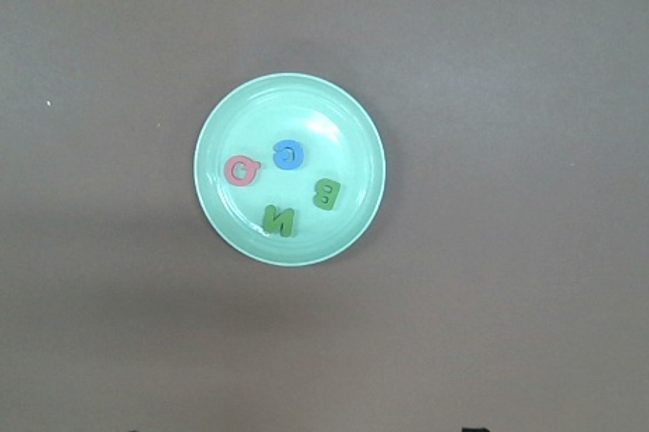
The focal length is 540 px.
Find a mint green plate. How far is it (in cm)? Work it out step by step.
Position in the image: (288, 162)
Opposite edges: (290, 73), (290, 265)
Apparent span = 265 - 73 = 192 px
True span ≈ 19.8 cm
Distance = focal length * true span / apparent span = 540 * 19.8 / 192 = 55.7 cm
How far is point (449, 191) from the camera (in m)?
0.583
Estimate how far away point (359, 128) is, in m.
0.565
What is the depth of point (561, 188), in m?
0.580
